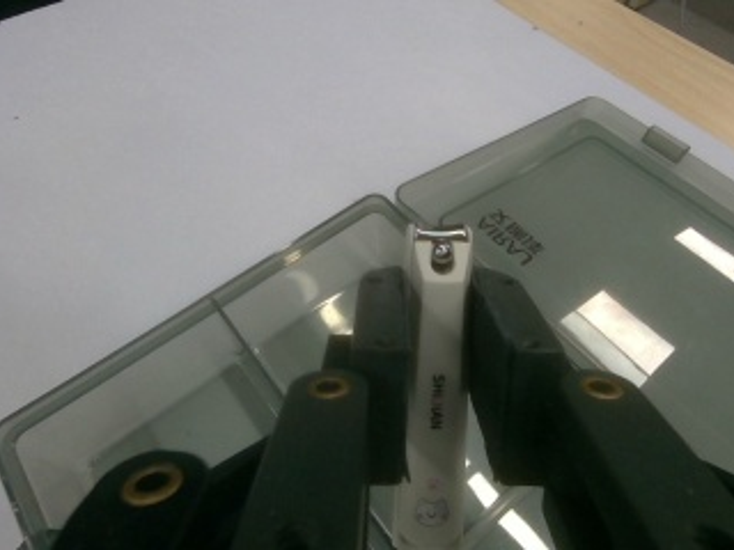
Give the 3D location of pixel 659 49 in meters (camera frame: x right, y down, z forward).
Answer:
(0.183, -0.142, 0.302)

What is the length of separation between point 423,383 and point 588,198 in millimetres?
160

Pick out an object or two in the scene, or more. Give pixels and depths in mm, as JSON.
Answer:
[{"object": "white nail clipper", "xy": [436, 379], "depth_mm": 85}]

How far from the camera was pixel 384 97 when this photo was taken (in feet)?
0.839

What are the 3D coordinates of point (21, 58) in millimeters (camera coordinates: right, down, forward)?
(-187, -118, 277)

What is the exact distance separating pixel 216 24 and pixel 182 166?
0.360ft

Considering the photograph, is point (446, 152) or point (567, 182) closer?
point (567, 182)

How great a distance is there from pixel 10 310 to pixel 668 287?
0.255 meters

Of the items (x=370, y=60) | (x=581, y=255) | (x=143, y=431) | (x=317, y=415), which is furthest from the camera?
(x=370, y=60)

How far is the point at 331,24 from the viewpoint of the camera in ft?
0.948

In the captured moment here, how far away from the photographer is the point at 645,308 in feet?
0.606

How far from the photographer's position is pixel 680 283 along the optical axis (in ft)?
0.622

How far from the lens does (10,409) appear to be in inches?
6.92

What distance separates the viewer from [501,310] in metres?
0.074

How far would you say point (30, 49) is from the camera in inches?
11.07

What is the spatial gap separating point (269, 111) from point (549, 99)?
143mm

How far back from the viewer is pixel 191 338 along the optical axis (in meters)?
0.151

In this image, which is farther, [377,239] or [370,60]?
[370,60]
